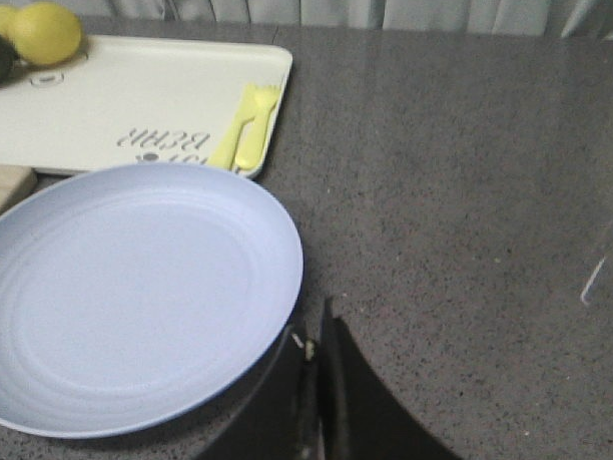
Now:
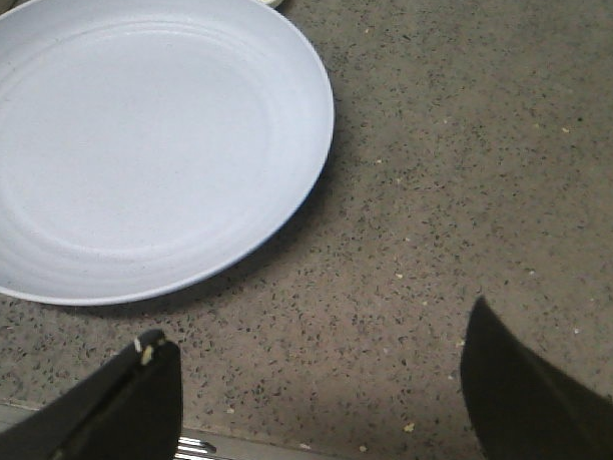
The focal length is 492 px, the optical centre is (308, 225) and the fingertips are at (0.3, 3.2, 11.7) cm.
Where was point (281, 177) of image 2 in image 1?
[261, 313]
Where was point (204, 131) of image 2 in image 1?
[196, 280]
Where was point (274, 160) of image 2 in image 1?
[255, 300]
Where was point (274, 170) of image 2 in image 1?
[255, 308]
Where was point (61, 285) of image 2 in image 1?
[70, 421]
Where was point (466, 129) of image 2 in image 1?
[415, 264]
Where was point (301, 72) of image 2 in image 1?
[276, 227]
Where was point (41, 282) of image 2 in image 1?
[53, 420]
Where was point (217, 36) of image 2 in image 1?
[206, 203]
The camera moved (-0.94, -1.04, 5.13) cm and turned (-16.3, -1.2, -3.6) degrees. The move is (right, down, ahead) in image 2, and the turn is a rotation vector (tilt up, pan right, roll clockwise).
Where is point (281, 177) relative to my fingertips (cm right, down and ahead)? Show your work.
Same point in image 1: (261, 313)
Lens distortion: small
Corrected for the turn = (261, 313) rotated by (16.3, 1.2, 3.6) degrees = (271, 169)
Parallax in x = 271 - 281 = -10 px
Pixels from centre = 271 - 308 = -37 px
Depth = (focal length * move right - pixels from centre * move ahead) / parallax = (492 * (-0.94) - (-37) * 5.13) / (-10) = (-462.48 - (-189.81)) / (-10) = -272.67 / (-10) = 27.3 cm
Right of the camera = (x - centre x) * depth / focal length = (281 - 308) * 27.3 / 492 = -1.5 cm
Down from the camera = (y - centre y) * depth / focal length = (177 - 225) * 27.3 / 492 = -2.7 cm
From the fingertips = (right, down, depth) - fingertips = (-1.5, -2.7, 27.3) - (0.3, 3.2, 11.7) = (-1.8, -5.9, 15.6) cm
Between the fingers? no
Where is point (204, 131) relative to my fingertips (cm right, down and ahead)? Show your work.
Same point in image 1: (196, 280)
Lens distortion: small
Corrected for the turn = (196, 280) rotated by (16.3, 1.2, 3.6) degrees = (207, 132)
Parallax in x = 207 - 204 = 3 px, too small to triangulate
Estimated depth: about 29.9 cm
Right of the camera = (x - centre x) * depth / focal length = (204 - 308) * 29.9 / 492 = -6.3 cm
Down from the camera = (y - centre y) * depth / focal length = (131 - 225) * 29.9 / 492 = -5.7 cm
From the fingertips = (right, down, depth) - fingertips = (-6.3, -5.7, 29.9) - (0.3, 3.2, 11.7) = (-6.6, -8.9, 18.2) cm
Between the fingers? no
